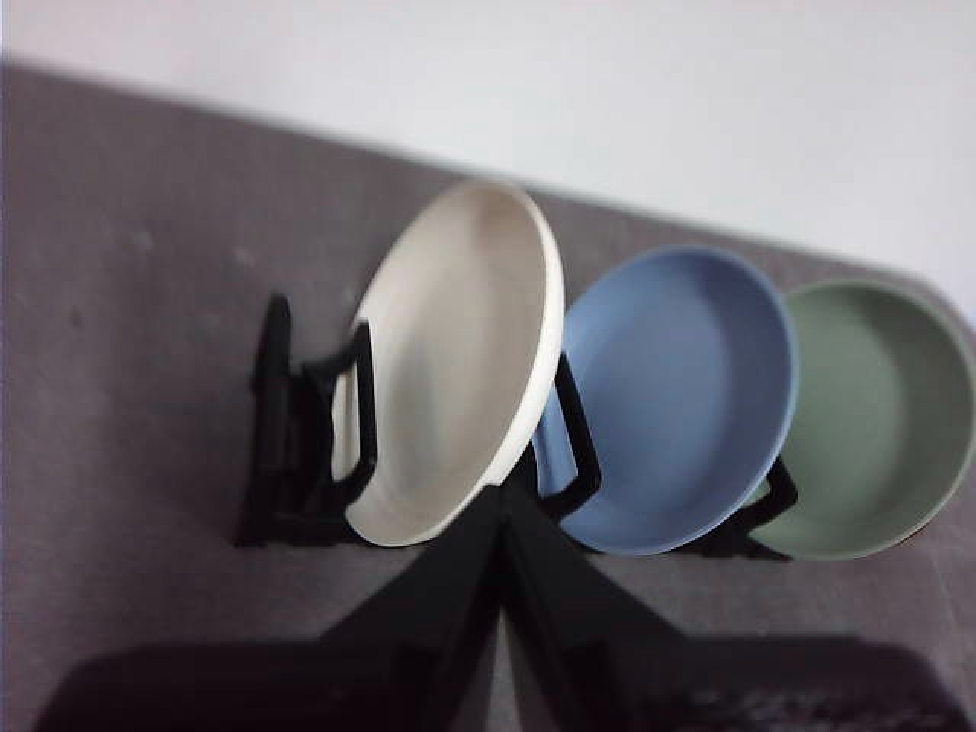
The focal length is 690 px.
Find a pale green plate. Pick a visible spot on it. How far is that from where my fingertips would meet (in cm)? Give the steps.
Where the fingertips would meet: at (505, 533), depth ≈ 12.3 cm
Pale green plate: at (879, 443), depth ≈ 47.1 cm
Ahead = object depth - fingertip depth = 47.1 - 12.3 = 34.8 cm
Right of the fingertips ≈ 25.6 cm
Down from the fingertips ≈ 2.2 cm
Distance = √(ahead² + right² + down²) = √(34.8² + 25.6² + 2.2²) = 43.3 cm
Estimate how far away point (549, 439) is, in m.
0.491
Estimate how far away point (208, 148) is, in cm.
60.6
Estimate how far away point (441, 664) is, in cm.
7.5
